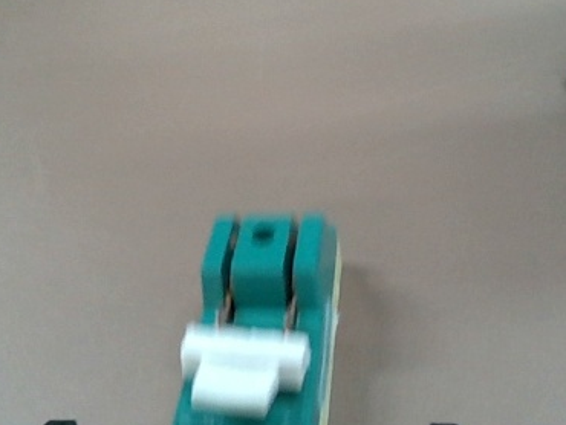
> Out of the switch near (x=248, y=395) and the spot at (x=335, y=155), which is closer in?
switch near (x=248, y=395)
> Out of the spot at (x=274, y=145) and the spot at (x=120, y=46), which one is the farther away?
spot at (x=120, y=46)
> Depth reading at the spot at (x=366, y=162) (centimetres)? Round it. Number only.
31
> How much distance separates the camera from the spot at (x=28, y=40) (centimetres)? Round it. Number only.
50
> How far is the spot at (x=491, y=46) from me, looking through this camera (centimetres)? Round it. Number only.
38
> distance from camera to the spot at (x=266, y=8) (centimetres)? Round it. Number only.
48
